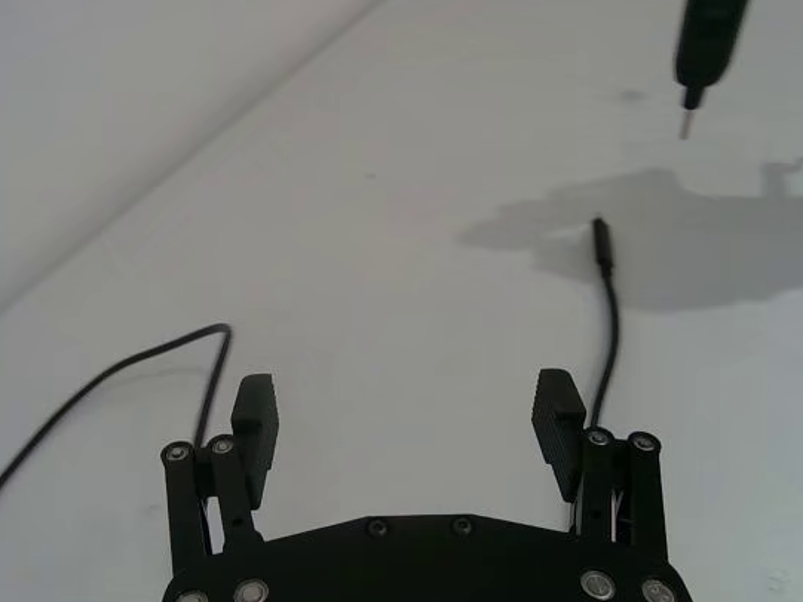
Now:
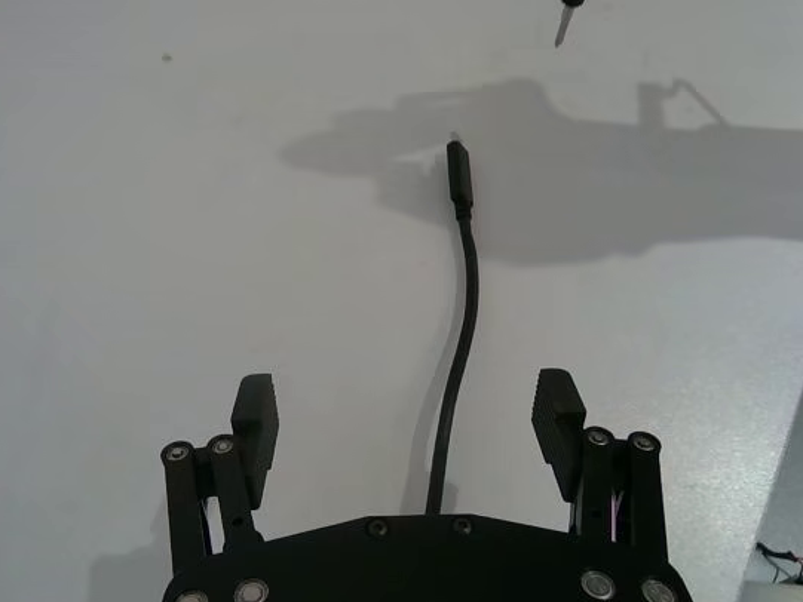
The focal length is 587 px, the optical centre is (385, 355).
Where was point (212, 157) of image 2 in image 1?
[405, 243]
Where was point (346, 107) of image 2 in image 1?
[507, 201]
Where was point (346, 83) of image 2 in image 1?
[507, 184]
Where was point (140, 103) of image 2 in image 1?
[352, 208]
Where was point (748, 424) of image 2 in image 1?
out of view
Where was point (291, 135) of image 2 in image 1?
[464, 224]
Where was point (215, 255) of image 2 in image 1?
[408, 312]
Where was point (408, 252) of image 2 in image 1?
[560, 306]
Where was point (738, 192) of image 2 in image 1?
out of view
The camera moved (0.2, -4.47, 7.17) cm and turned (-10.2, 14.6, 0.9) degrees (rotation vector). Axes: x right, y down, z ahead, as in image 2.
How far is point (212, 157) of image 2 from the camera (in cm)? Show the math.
In image 1: (405, 243)
Lens distortion: small
With the camera's turn undone = (405, 243) rotated by (10.2, -14.6, -0.9) degrees = (247, 126)
Parallax in x = 247 - 212 = 35 px
Pixels from centre = 247 - 385 = -138 px
Depth = (focal length * move right - pixels from centre * move ahead) / parallax = (587 * 0.2 - (-138) * 7.17) / 35 = (117.4 - (-989.46)) / 35 = 1106.86 / 35 = 31.6 cm
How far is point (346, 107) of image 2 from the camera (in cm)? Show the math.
In image 1: (507, 201)
Lens distortion: small
With the camera's turn undone = (507, 201) rotated by (10.2, -14.6, -0.9) degrees = (355, 86)
Parallax in y = 86 - 107 = -21 px
Pixels from centre = 86 - 355 = -269 px
Depth = (focal length * move down - pixels from centre * move ahead) / parallax = (587 * (-4.47) - (-269) * 7.17) / (-21) = (-2623.89 - (-1928.73)) / (-21) = -695.16 / (-21) = 33.1 cm
